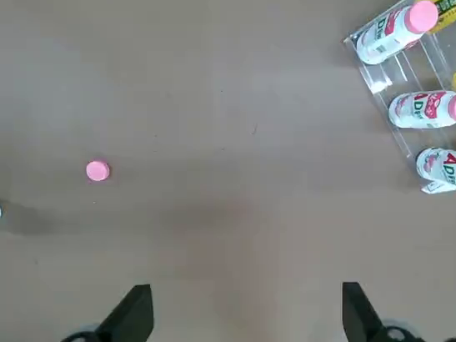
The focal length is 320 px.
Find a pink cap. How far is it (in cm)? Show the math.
Location: (97, 170)
Edge pixels: (86, 171), (110, 171)
Size in the image = 110 - 86 = 24 px
Physical size: about 4.6 cm
Depth = focal length * physical size / size in the image = 320 * 4.6 / 24 = 61.3 cm
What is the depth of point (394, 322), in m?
0.714
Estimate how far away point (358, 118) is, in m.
0.636
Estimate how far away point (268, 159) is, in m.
0.641
